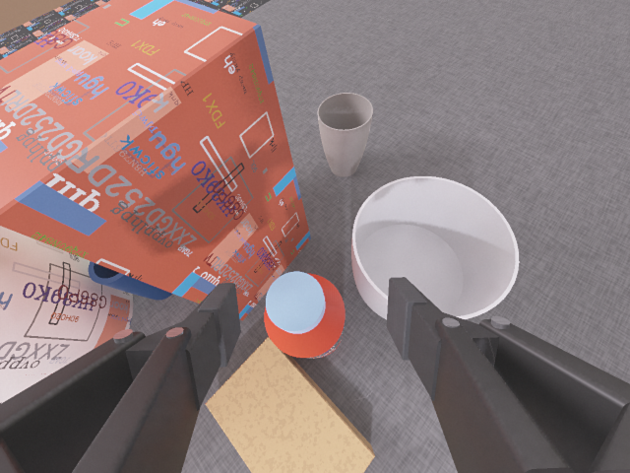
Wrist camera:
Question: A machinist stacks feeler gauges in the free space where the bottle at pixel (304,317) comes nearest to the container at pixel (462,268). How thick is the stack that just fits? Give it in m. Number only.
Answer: 0.022

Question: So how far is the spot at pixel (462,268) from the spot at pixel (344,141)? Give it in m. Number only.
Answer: 0.170

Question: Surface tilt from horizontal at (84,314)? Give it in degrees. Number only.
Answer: 88

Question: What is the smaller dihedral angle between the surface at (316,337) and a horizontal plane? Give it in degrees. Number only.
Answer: 62

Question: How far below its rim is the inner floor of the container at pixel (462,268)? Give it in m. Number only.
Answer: 0.073

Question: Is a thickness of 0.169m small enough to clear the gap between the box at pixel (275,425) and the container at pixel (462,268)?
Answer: No

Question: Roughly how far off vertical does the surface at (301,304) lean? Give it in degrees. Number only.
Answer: 90

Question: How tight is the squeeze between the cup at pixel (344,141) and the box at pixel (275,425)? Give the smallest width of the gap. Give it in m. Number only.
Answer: 0.194

